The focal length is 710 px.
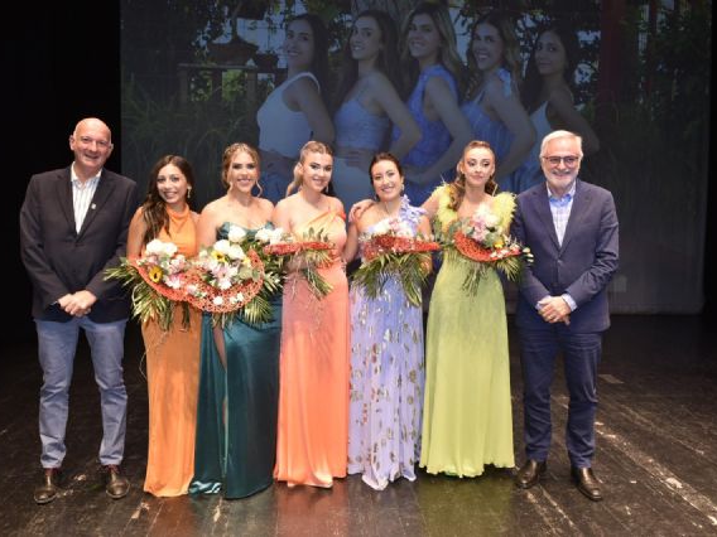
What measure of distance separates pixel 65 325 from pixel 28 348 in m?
4.52

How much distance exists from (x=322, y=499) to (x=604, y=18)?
811 centimetres

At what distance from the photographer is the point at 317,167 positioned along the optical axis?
144 inches

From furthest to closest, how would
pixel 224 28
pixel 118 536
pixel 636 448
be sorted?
1. pixel 224 28
2. pixel 636 448
3. pixel 118 536

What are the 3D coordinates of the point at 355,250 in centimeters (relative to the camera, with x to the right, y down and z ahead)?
(-2, -10, 388)

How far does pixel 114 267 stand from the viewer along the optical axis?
137 inches

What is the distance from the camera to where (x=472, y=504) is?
11.3 ft

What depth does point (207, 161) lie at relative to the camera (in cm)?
918

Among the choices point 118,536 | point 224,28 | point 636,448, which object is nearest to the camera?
point 118,536

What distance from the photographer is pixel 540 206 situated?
361 centimetres

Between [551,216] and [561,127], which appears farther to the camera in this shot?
[561,127]

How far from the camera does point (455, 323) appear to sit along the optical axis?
149 inches

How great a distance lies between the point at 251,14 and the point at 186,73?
1124 mm

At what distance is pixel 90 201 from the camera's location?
3.56m

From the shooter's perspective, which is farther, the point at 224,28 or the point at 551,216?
the point at 224,28

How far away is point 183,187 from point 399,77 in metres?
5.97

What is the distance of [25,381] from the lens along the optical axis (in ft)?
19.8

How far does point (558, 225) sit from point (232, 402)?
187 cm

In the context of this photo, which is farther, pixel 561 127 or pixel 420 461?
pixel 561 127

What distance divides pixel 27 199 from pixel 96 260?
0.49m

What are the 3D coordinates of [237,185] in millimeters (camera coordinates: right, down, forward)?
(-614, -421, 3593)

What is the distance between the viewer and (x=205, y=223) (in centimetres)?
357

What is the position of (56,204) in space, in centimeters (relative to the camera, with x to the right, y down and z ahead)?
(-151, -32, 350)
